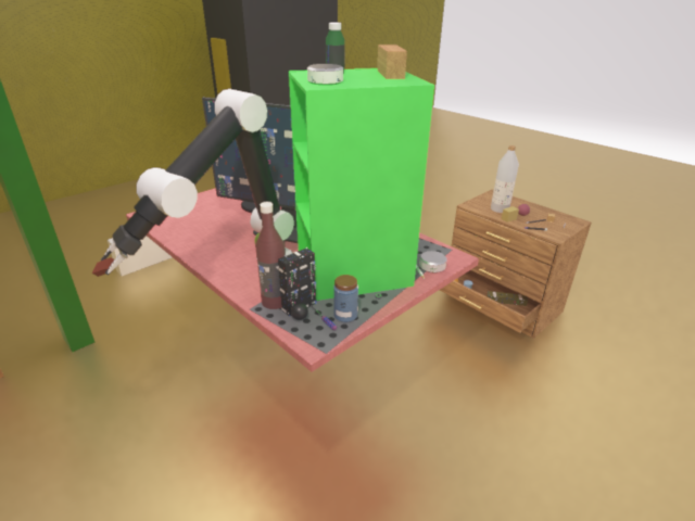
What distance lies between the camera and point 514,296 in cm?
226.1

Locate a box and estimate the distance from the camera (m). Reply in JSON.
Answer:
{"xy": [298, 279], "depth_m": 1.221}

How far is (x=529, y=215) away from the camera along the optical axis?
7.202ft

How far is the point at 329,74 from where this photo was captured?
1.06m

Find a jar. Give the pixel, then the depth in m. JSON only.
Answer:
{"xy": [345, 297], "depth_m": 1.191}

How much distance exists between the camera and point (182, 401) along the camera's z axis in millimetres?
1876

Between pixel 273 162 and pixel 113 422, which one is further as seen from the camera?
pixel 113 422

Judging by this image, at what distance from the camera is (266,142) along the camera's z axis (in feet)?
5.07

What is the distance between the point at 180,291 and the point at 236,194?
1063mm

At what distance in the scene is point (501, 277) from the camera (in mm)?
2203

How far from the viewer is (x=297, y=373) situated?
2012 mm

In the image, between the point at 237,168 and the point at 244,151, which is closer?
the point at 244,151

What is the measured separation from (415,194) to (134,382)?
4.861 feet

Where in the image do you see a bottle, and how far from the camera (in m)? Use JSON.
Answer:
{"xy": [269, 258], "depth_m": 1.200}

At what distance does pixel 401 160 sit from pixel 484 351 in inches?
50.92

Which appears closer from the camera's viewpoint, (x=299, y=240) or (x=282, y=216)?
(x=282, y=216)

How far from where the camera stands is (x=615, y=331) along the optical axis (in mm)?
2277

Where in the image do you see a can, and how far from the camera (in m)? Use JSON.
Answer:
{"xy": [325, 74], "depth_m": 1.059}

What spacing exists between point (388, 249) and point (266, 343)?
1097mm

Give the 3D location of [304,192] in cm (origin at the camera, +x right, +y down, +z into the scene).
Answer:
(-13.1, -20.7, 140.8)

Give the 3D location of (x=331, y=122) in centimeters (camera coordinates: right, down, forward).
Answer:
(-3.7, -32.1, 107.1)
